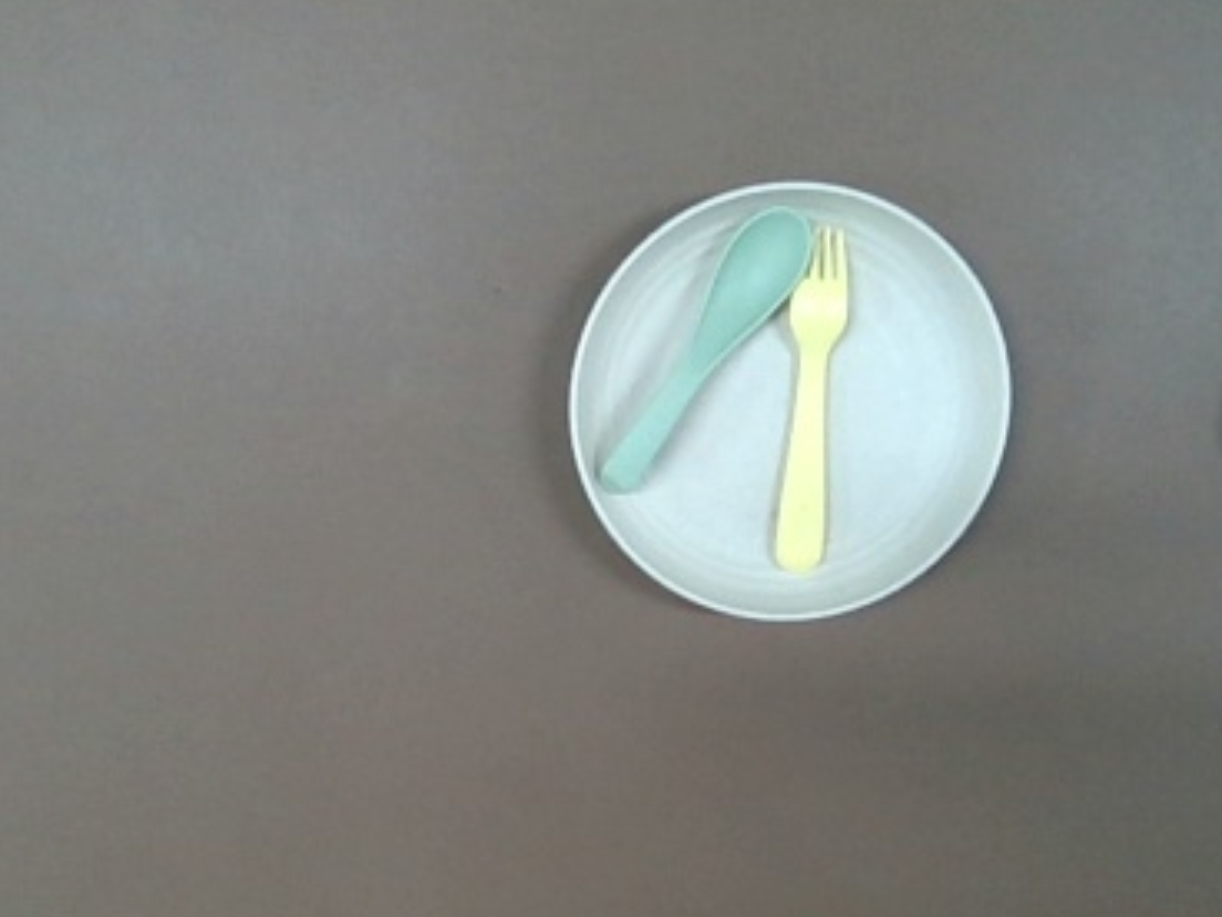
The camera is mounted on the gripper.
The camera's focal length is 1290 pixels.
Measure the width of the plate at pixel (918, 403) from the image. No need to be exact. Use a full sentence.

The plate at pixel (918, 403) has a width of 20 cm.

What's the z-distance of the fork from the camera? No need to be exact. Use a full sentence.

The distance between the lens and the fork is 58 cm.

